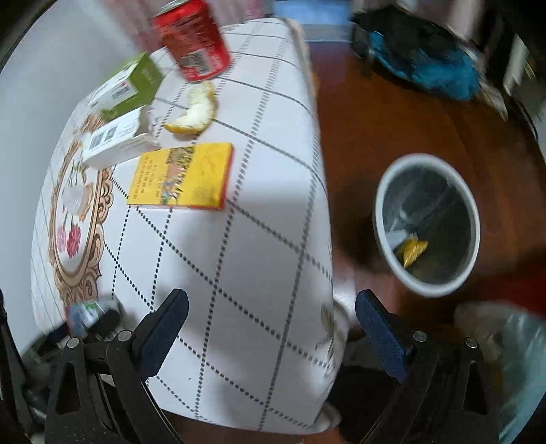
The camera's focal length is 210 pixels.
Is pixel (x=434, y=248) or pixel (x=376, y=165) the nearer one? Return JSON.
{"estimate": "pixel (x=434, y=248)"}
Is the yellow scrap seen at (x=413, y=251) or the white tablecloth seen at (x=259, y=239) the nearer one? Return JSON.
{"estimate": "white tablecloth"}
Is the dark reddish wood floor seen at (x=392, y=129) or pixel (x=295, y=219) the nearer one? Return JSON.
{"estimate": "pixel (x=295, y=219)"}
Is pixel (x=202, y=87) or pixel (x=317, y=290) the nearer one? Return JSON.
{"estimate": "pixel (x=317, y=290)"}
